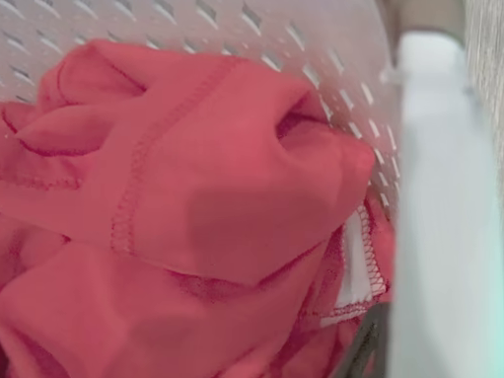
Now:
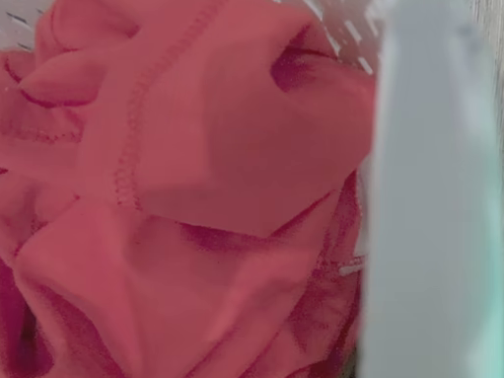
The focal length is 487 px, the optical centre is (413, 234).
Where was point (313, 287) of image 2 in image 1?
[294, 337]
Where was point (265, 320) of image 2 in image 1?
[238, 366]
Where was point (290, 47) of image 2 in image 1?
[291, 111]
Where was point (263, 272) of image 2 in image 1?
[241, 316]
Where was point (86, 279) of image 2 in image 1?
[64, 318]
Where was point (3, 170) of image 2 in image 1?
out of view
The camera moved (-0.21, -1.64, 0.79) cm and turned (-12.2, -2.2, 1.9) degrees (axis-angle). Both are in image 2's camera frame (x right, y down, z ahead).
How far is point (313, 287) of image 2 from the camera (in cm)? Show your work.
In image 1: (294, 337)
Lens distortion: small
Corrected for the turn = (294, 337) rotated by (12.2, 2.2, -1.9) degrees = (318, 235)
Disparity in y = 235 - 287 = -52 px
Pixels from centre = 235 - 234 = 1 px
Depth = (focal length × move down - pixels from centre × move ahead) / disparity = (487 × (-1.64) - 1 × 0.79) / (-52) = (-798.68 - 0.79) / (-52) = -799.47 / (-52) = 15.4 cm
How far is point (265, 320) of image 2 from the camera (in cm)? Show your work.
In image 1: (238, 366)
Lens distortion: small
Corrected for the turn = (238, 366) rotated by (12.2, 2.2, -1.9) degrees = (267, 263)
Disparity in y = 263 - 320 = -57 px
Pixels from centre = 263 - 234 = 29 px
Depth = (focal length × move down - pixels from centre × move ahead) / disparity = (487 × (-1.64) - 29 × 0.79) / (-57) = (-798.68 - 22.91) / (-57) = -821.59 / (-57) = 14.4 cm
